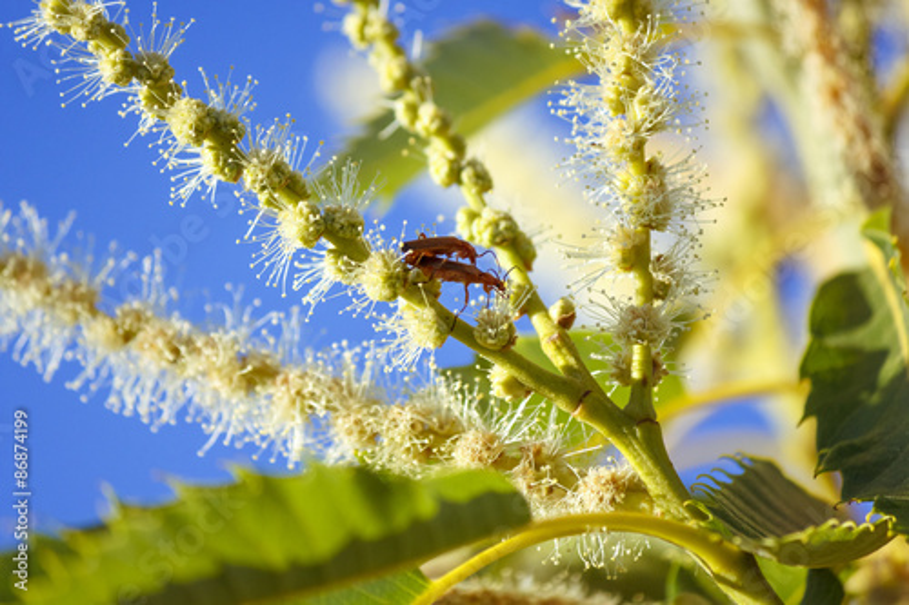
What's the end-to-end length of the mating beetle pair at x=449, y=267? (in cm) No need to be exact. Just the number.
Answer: 1
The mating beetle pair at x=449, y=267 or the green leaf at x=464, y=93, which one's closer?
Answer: mating beetle pair
